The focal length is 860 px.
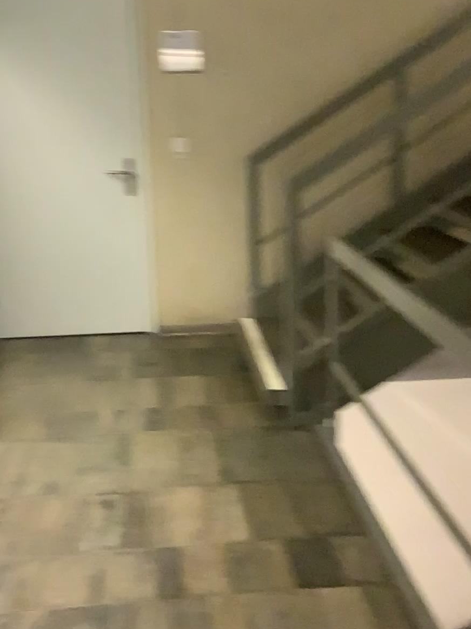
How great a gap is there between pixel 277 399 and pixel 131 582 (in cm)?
162

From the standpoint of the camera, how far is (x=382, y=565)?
280cm

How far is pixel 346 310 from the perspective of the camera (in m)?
4.71

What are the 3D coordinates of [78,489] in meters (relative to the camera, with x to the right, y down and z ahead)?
(-0.61, 0.68, 3.38)

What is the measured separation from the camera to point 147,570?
2801 mm

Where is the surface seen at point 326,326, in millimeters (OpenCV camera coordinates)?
(479, 64, 4582)

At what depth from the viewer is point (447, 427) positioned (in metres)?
2.75

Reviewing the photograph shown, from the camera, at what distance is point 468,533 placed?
238 centimetres

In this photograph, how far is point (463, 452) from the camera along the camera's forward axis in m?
2.59

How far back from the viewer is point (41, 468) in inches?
141

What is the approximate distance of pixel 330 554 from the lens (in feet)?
9.43

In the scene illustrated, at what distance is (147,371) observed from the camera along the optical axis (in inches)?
188

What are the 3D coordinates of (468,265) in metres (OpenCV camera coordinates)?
(1.05, -0.22, 3.91)
